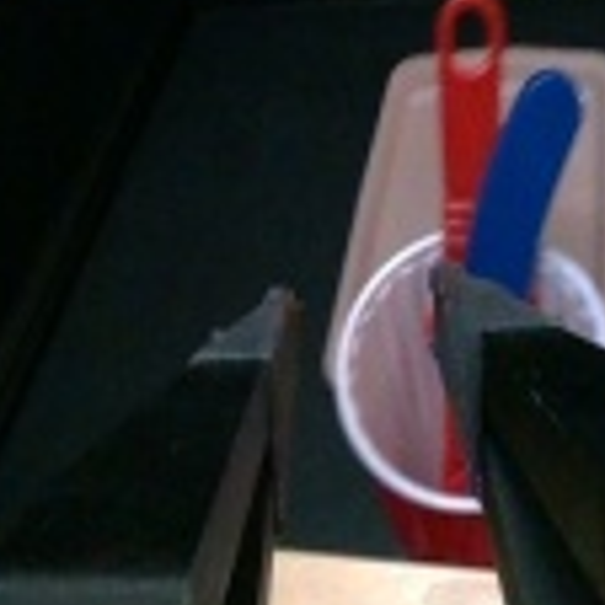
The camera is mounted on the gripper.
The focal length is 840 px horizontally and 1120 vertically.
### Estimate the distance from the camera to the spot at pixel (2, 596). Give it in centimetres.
7.5 centimetres

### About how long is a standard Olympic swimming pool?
50 metres

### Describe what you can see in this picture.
Two dark gripper fingers reach in from the bottom, with a cup that is red outside and pale inside on the right. A red handle and a blue handle stick out of the cup, and a pale, rounded tray-like object lies behind it. The rest of the scene is mostly dark, with a strip of light tan at the bottom edge.

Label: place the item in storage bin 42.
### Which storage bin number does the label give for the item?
The label gives storage bin 42.

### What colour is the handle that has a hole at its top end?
The handle with the hole is red.

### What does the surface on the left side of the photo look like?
It is a dark, nearly black surface.

